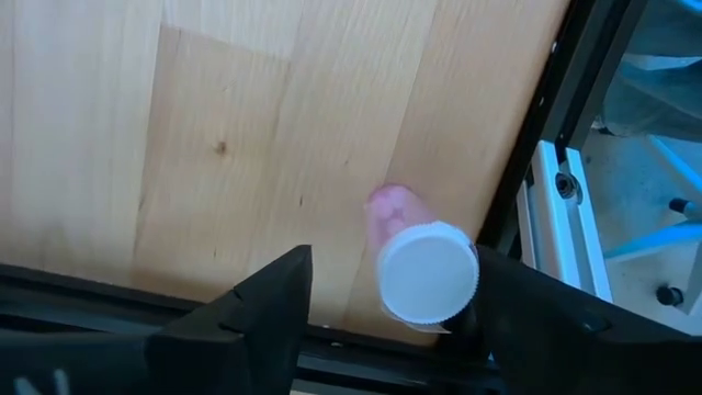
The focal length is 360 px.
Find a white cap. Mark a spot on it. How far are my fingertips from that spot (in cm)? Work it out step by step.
Where the fingertips would meet: pixel (387, 263), depth ≈ 11.0 cm
White cap: pixel (428, 259), depth ≈ 9.2 cm
Ahead = object depth − fingertip depth = 9.2 − 11.0 = -1.8 cm
Right of the fingertips ≈ 0.9 cm
Down from the fingertips ≈ -0.4 cm
Straight-line distance = √(ahead² + right² + down²) = √((-1.8)² + 0.9² + (-0.4)²) = 2.1 cm
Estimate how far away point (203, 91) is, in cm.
13.4
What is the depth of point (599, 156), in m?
1.03
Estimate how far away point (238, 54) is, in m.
0.13
